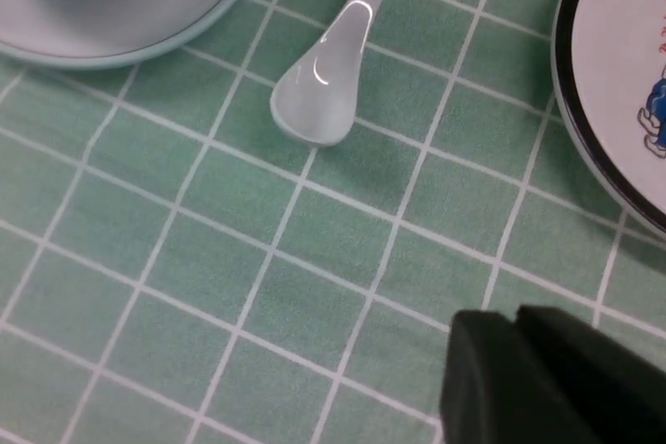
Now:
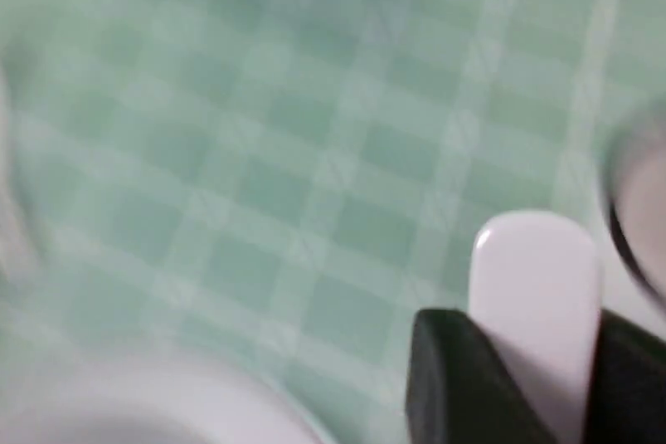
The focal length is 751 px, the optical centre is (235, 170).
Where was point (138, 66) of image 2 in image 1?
out of view
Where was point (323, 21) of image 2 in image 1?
out of view
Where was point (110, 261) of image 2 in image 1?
out of view
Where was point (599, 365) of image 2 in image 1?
on the gripper
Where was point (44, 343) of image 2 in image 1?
out of view
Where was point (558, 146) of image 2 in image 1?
out of view
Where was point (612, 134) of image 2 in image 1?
out of view
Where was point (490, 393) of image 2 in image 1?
on the gripper
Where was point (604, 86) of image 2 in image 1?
out of view
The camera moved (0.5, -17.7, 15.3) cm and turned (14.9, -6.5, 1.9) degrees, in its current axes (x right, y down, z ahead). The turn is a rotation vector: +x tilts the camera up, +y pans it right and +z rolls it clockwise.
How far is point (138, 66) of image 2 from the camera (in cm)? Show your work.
Same point in image 1: out of view, so can't triangulate
Estimated depth ≈ 38.2 cm
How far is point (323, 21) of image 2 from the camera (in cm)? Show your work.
Same point in image 1: out of view, so can't triangulate
Estimated depth ≈ 38.4 cm
